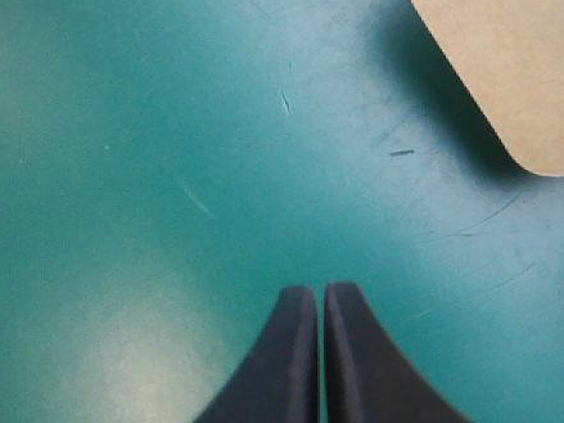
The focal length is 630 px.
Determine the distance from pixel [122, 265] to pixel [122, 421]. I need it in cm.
6.4 centimetres
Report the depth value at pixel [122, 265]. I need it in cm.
27.8 centimetres
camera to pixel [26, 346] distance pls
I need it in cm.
28.3 centimetres
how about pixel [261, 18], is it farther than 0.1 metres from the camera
yep
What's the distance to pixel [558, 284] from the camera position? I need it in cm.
25.1 centimetres
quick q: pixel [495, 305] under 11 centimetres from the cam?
nope
